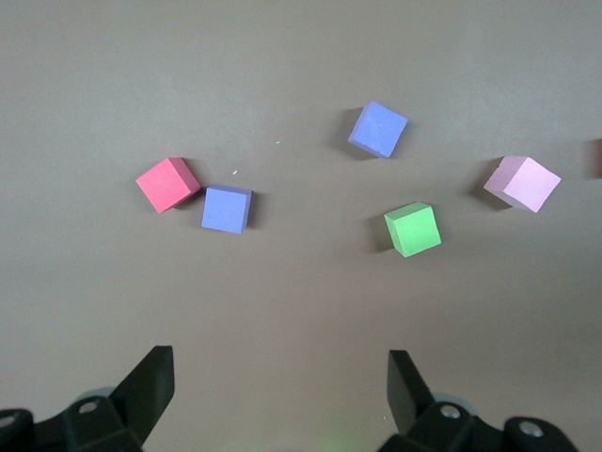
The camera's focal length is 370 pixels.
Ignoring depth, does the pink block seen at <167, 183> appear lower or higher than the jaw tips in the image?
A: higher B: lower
A
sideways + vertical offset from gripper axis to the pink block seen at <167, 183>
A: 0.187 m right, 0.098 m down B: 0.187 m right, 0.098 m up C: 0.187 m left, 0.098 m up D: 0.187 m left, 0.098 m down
C
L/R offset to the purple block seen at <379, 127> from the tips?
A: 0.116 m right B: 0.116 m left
A
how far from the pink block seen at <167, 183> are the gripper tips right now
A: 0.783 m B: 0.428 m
B
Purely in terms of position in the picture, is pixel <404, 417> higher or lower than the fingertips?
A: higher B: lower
B
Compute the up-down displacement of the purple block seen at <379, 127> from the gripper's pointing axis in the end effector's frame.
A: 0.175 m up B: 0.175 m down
A
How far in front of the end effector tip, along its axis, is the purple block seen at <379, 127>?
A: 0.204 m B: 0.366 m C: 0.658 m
B
